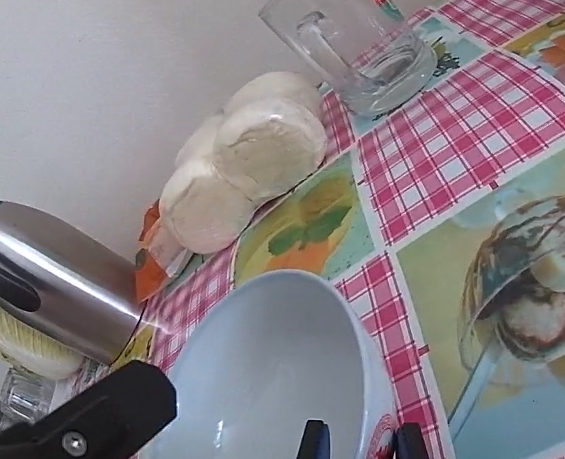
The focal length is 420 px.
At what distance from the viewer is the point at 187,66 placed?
47.6 cm

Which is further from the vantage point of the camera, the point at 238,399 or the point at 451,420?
the point at 238,399

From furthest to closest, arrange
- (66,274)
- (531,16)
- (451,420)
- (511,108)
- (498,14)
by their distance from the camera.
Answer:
(66,274)
(498,14)
(531,16)
(511,108)
(451,420)

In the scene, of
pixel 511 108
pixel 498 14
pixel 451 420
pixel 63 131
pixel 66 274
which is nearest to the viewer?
pixel 451 420

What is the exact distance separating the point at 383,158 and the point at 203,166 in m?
0.14

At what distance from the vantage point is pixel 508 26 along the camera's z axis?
258mm

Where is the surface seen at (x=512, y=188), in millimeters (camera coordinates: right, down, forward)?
(101, -23, 168)

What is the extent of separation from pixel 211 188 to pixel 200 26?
24.9 cm

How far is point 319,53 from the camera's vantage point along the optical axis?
240mm

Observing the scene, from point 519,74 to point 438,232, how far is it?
120 mm

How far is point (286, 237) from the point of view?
28.5 cm

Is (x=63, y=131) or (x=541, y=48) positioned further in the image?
(x=63, y=131)

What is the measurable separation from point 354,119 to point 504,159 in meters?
0.16

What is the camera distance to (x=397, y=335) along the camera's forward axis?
0.560 feet

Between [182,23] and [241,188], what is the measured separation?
0.26 meters

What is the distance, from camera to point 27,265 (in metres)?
0.39

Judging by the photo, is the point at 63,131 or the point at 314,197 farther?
the point at 63,131

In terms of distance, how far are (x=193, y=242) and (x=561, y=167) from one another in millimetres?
279

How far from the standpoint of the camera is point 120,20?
43.4 centimetres

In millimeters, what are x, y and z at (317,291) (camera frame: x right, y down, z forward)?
(12, 22, 145)

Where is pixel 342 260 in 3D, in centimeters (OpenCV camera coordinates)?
(3.3, 1.7, 22.8)

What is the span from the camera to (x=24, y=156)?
1.727ft

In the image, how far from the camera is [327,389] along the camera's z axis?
0.479ft
